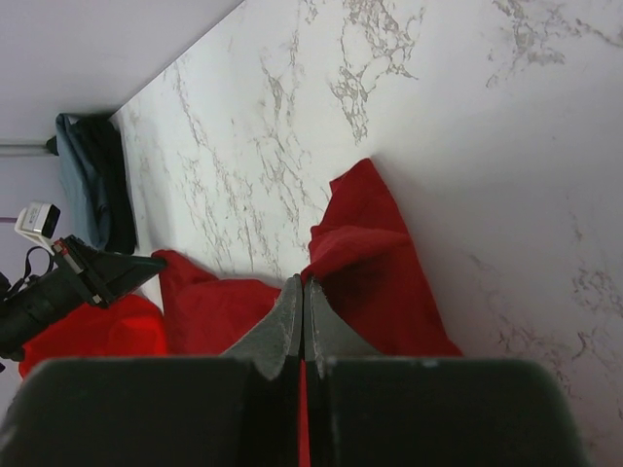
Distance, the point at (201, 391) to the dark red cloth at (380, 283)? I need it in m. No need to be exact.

Roughly 0.20 metres

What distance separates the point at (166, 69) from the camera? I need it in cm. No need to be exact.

Roughly 45 centimetres

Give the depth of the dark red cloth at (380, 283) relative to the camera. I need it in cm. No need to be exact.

Roughly 22 centimetres

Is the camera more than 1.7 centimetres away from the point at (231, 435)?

Yes

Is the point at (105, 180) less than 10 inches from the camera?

No

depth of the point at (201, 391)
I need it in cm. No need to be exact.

Roughly 3 centimetres

